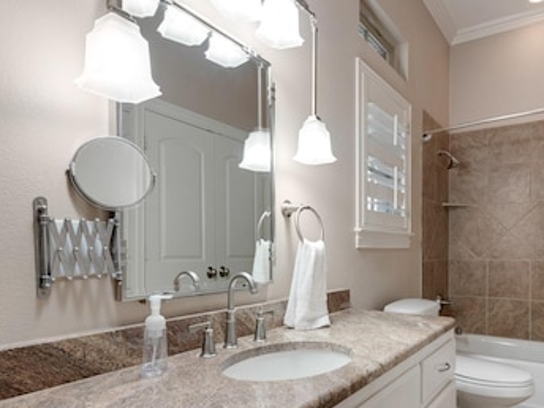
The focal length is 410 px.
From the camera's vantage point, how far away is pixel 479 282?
2992 millimetres

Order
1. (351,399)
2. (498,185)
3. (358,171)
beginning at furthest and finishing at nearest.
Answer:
(498,185), (358,171), (351,399)

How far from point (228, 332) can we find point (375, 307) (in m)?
1.14

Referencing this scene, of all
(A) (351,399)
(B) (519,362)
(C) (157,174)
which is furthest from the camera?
(B) (519,362)

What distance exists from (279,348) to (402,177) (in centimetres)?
157

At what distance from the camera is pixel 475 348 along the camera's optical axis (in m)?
2.86

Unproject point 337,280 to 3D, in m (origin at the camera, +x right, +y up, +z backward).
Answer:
(0.31, -0.35, -1.79)

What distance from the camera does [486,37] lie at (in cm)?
321

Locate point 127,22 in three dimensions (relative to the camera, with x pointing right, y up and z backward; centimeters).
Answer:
(-30, 38, -97)

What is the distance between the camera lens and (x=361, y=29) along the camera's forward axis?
2.14m

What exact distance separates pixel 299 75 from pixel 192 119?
0.59 metres

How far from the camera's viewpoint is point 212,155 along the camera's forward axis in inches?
50.9

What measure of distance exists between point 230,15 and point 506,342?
2.85 meters

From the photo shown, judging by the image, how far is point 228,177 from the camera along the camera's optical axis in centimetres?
132

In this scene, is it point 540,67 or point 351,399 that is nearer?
point 351,399

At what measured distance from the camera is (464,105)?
3282mm

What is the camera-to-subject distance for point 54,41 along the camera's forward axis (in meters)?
0.95

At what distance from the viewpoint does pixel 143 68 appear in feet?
3.21

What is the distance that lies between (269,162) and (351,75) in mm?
798

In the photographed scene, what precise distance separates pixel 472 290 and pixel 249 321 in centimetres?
242

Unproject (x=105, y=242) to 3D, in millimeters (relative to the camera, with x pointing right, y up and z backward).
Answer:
(-363, -93, -973)

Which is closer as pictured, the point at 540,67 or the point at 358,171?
the point at 358,171

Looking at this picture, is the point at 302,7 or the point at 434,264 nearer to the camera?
the point at 302,7
